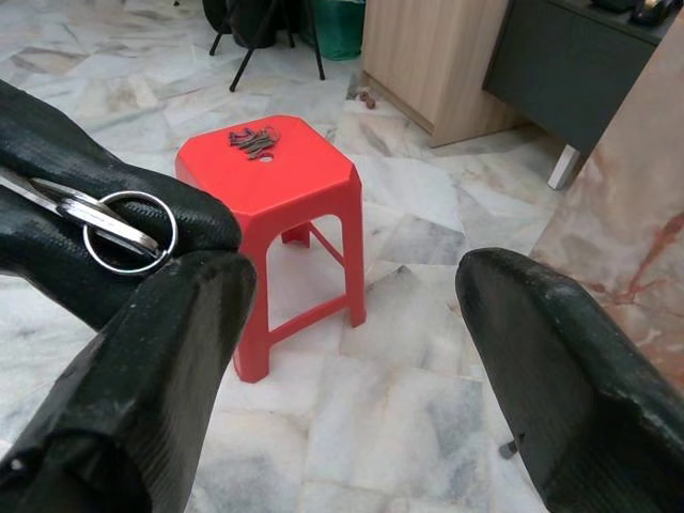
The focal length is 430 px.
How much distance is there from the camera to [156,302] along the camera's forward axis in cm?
7.0

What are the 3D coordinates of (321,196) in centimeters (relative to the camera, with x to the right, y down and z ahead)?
(-3.8, -9.2, 72.8)

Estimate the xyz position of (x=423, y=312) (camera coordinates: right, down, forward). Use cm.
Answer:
(20.5, 16.0, 108.3)

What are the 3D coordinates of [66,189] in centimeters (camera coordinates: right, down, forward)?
(-5.7, -1.2, 8.6)

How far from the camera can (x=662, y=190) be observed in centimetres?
52.1

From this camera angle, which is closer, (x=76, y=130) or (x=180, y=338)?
(x=180, y=338)

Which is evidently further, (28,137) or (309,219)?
(309,219)

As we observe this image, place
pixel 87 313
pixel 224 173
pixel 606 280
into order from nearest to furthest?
1. pixel 87 313
2. pixel 606 280
3. pixel 224 173

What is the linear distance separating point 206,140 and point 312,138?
0.202 meters

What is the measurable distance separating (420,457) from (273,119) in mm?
747

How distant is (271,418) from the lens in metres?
0.872

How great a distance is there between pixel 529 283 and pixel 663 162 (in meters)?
0.576

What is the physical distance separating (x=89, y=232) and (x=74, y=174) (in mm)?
14

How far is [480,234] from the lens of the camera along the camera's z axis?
1.303 m

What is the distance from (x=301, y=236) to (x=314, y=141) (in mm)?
416

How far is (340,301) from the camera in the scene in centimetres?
94.2

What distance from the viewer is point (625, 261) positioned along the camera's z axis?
580mm

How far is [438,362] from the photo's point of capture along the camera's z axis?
3.237 feet

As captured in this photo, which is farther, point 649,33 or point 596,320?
point 649,33

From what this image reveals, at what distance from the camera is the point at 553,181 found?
4.828ft

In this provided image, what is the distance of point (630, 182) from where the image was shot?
55.1 centimetres

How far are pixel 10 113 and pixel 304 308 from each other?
0.968m

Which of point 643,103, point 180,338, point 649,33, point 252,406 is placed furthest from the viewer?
point 649,33
